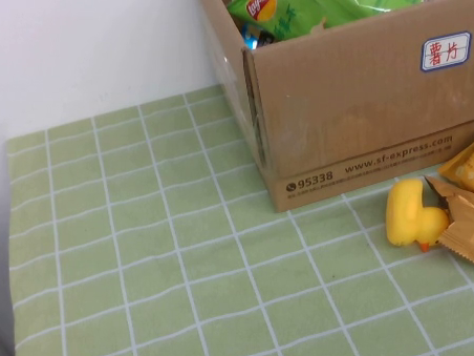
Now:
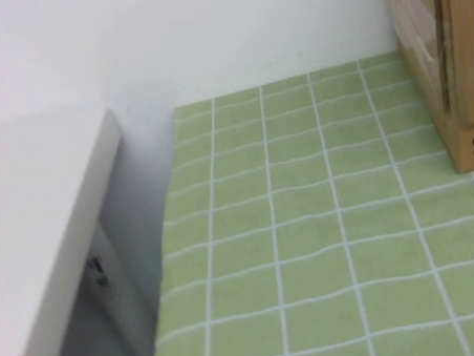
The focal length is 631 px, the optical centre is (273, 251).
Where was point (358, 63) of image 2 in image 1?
[184, 97]
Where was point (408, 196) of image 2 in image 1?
[237, 235]
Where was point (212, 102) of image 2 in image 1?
[45, 134]
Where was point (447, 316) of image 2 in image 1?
[272, 346]
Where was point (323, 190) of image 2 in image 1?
[163, 230]
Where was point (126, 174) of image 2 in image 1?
out of view
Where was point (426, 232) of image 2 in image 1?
[253, 270]
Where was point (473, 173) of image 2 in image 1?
[289, 212]
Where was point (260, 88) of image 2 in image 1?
[92, 120]
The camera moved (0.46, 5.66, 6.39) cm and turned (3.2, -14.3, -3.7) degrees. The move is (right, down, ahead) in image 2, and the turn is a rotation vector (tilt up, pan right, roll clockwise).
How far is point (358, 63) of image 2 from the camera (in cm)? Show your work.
In image 1: (184, 97)
Lens distortion: small
With the camera's turn undone = (184, 97) rotated by (-3.2, 14.3, 3.7) degrees = (351, 134)
Parallax in y = 134 - 63 = 71 px
Pixels from centre = 134 - 251 = -117 px
Depth = (focal length * move down - pixels from centre * move ahead) / parallax = (631 * 5.66 - (-117) * 6.39) / 71 = (3571.46 - (-747.63)) / 71 = 4319.09 / 71 = 60.8 cm
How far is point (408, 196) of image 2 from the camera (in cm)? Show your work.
In image 1: (237, 235)
Lens distortion: small
With the camera's turn undone = (237, 235) rotated by (-3.2, 14.3, 3.7) degrees = (396, 273)
Parallax in y = 273 - 196 = 77 px
Pixels from centre = 273 - 251 = 22 px
Depth = (focal length * move down - pixels from centre * move ahead) / parallax = (631 * 5.66 - 22 * 6.39) / 77 = (3571.46 - 140.58) / 77 = 3430.88 / 77 = 44.6 cm
